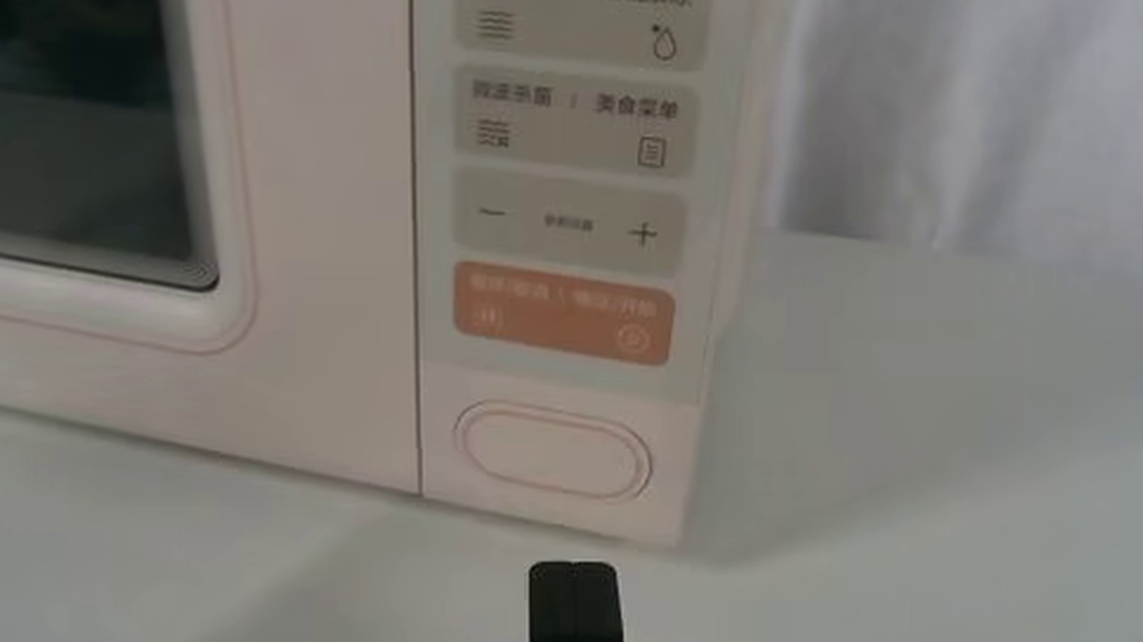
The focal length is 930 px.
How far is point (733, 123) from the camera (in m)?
0.214
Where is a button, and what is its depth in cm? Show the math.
Pixel: (530, 447)
Opposite edges: (457, 434), (652, 470)
Apparent size = √((652 - 457)² + (470 - 434)²) = 198 px
Real size ≈ 5.7 cm
Distance from the camera = focal length · real size / apparent size = 930 · 5.7 / 198 = 26.8 cm
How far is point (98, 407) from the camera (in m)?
0.310
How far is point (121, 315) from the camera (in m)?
0.288
